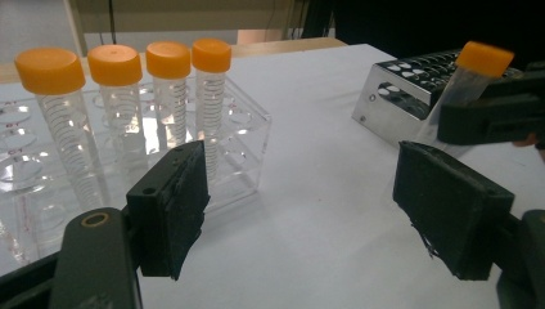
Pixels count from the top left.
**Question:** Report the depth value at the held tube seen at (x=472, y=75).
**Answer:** roughly 5.2 in

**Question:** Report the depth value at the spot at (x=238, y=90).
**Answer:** roughly 8.4 in

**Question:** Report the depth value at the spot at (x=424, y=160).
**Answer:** roughly 3.3 in

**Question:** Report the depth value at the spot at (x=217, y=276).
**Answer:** roughly 7.0 in

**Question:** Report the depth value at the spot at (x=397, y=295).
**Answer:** roughly 7.4 in

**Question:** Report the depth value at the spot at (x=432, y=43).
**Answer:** roughly 41.6 in

